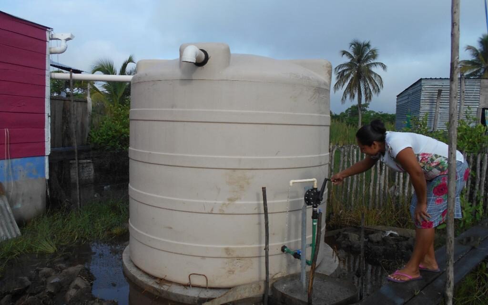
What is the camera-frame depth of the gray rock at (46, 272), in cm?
407.4
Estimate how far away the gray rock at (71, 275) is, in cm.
401.2
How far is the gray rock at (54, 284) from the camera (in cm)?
377.7
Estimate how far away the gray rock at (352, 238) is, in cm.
539.1
